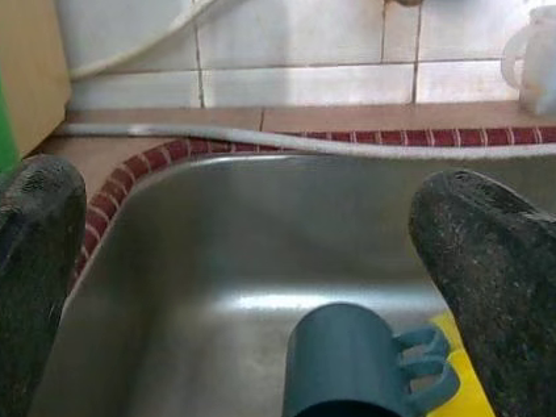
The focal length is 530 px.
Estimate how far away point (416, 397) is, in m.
0.298
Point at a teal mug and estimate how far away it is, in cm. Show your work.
Position in the image: (356, 391)
Edge pixels: (284, 384), (459, 384)
Apparent span = 459 − 284 = 175 px
Actual span ≈ 10.2 cm
Depth = focal length × actual span ÷ apparent span = 530 × 10.2 ÷ 175 = 30.9 cm
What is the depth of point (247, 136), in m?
0.416
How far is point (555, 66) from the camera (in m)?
0.389
